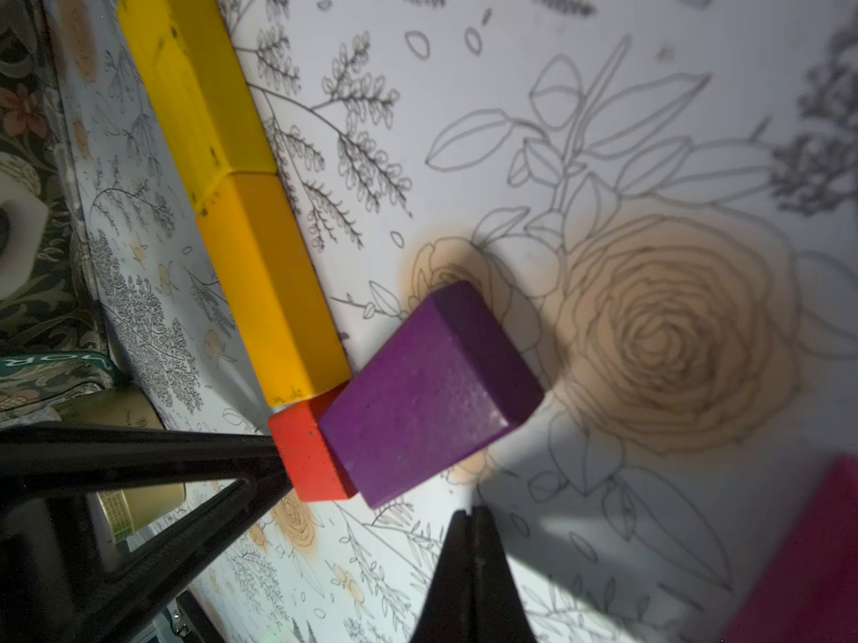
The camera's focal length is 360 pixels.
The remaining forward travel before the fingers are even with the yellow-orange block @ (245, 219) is 36 mm.
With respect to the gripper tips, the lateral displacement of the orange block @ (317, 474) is 45 mm to the left.
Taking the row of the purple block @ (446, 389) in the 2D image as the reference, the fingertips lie below it.
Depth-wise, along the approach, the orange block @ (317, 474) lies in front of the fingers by 15 mm.
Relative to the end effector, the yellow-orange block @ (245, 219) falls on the left.
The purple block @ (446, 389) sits 45 mm from the gripper's fingertips.
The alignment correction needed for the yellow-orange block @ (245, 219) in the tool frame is 61 mm to the left and 68 mm up.
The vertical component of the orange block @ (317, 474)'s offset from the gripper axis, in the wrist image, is 2 mm up.
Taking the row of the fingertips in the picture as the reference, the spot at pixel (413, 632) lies below it.
